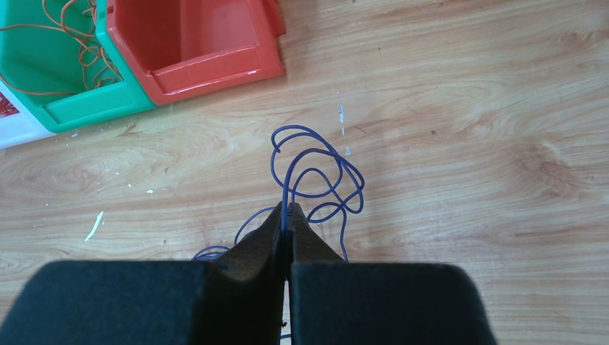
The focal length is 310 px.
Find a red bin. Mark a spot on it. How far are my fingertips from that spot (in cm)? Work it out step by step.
Where the fingertips would meet: at (289, 211), depth: about 14.9 cm
Red bin: at (197, 44), depth: about 30.1 cm
Forward = object depth - fingertip depth = 30.1 - 14.9 = 15.2 cm
Right of the fingertips: about -9.6 cm
Down from the fingertips: about -14.3 cm
Total distance = sqrt(forward^2 + right^2 + down^2) = sqrt(15.2^2 + (-9.6)^2 + (-14.3)^2) = 23.0 cm
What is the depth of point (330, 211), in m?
0.24
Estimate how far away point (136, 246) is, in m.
0.28
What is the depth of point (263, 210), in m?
0.25
